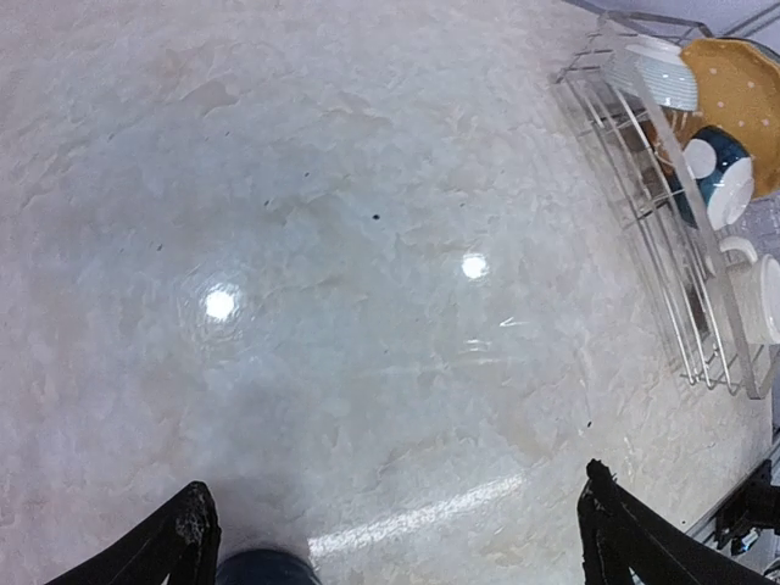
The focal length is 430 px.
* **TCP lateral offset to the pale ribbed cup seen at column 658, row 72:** 256 mm to the right
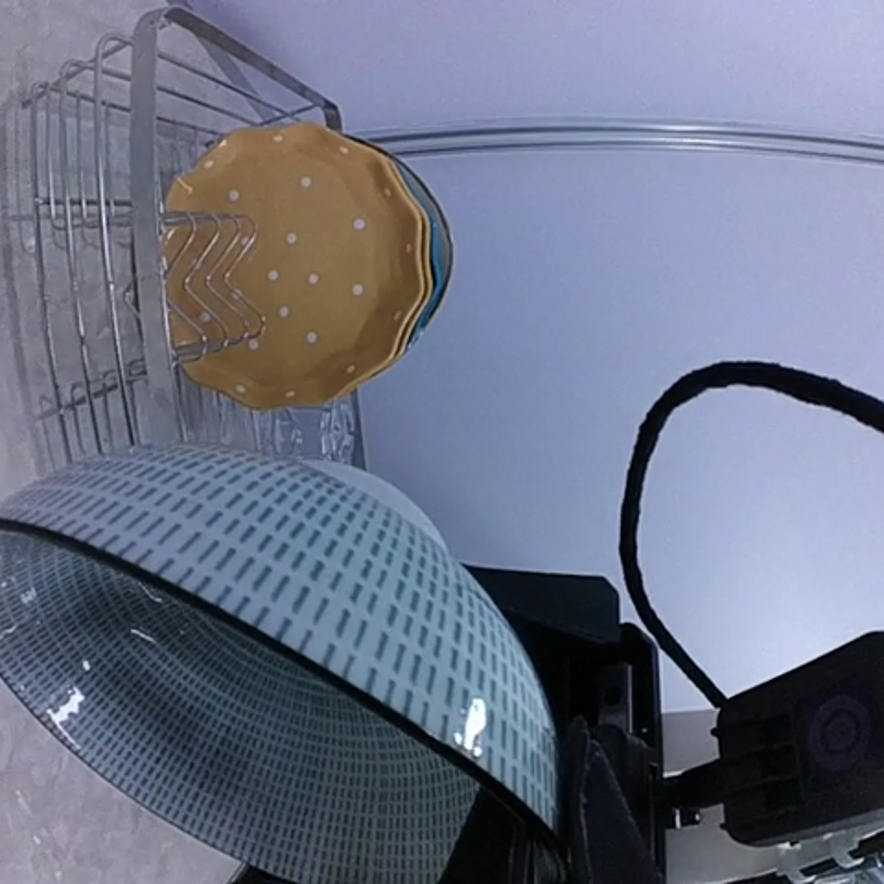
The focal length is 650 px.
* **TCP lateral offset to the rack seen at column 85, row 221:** 275 mm to the left
